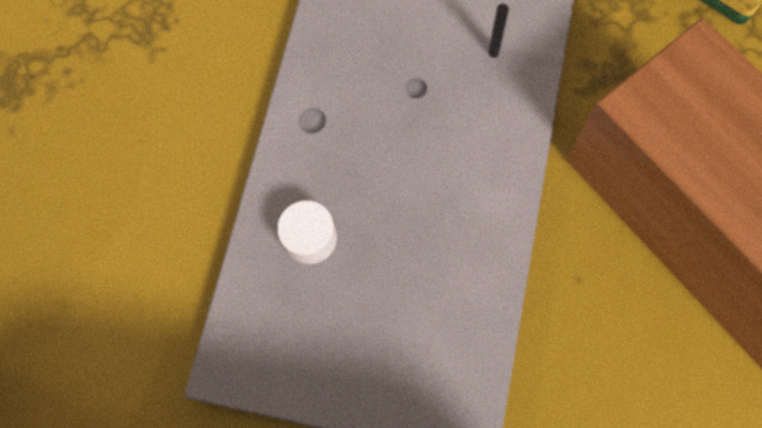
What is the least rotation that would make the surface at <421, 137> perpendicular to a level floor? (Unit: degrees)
90°
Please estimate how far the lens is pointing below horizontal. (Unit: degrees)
75°
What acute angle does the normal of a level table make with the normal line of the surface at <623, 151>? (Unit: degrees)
90°
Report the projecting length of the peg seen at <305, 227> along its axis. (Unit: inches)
0.6 inches
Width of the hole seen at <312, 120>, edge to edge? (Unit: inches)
0.4 inches
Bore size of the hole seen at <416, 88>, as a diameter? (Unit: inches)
0.3 inches
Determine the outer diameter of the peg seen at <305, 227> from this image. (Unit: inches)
0.7 inches
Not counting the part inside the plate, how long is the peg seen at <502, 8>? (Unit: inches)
1.3 inches
